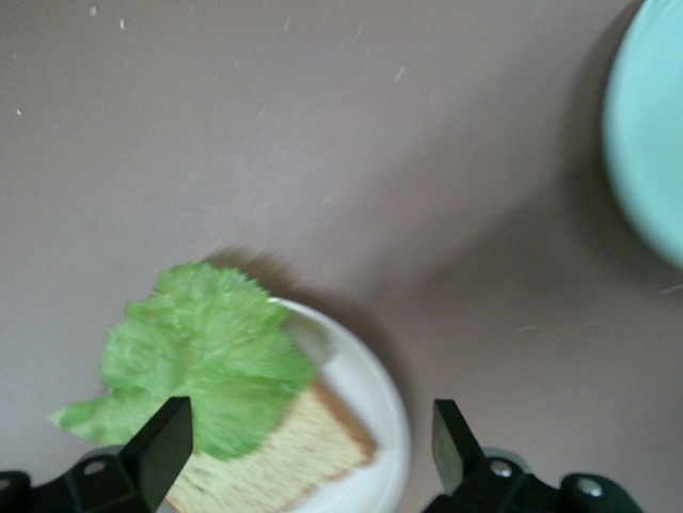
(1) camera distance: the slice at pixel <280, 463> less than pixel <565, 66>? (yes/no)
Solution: no
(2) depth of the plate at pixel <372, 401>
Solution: 27.0cm
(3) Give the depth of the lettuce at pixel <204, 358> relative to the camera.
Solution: 25.5cm
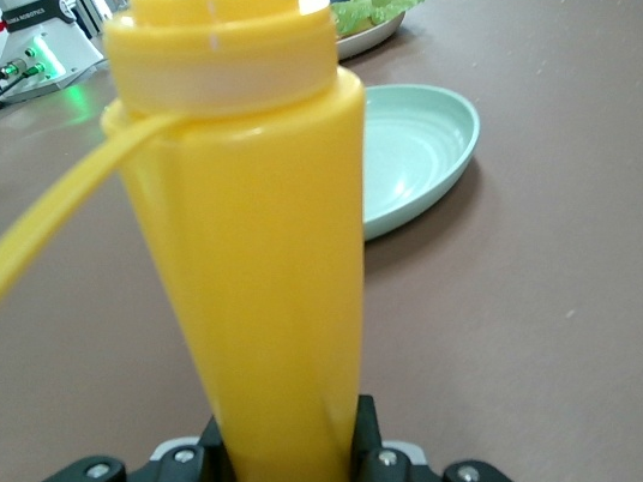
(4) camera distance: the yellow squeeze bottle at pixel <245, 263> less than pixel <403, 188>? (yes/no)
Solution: yes
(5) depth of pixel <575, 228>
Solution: 22.6cm
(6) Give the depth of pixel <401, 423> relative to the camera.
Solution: 17.2cm
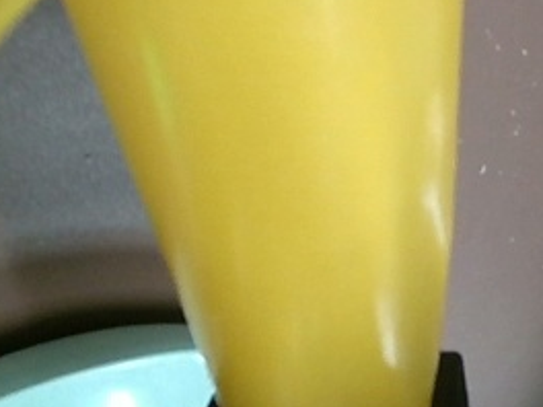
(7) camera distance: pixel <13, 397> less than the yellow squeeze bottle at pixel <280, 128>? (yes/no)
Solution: no
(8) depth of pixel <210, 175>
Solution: 8.0cm
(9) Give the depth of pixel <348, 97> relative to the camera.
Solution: 7.5cm
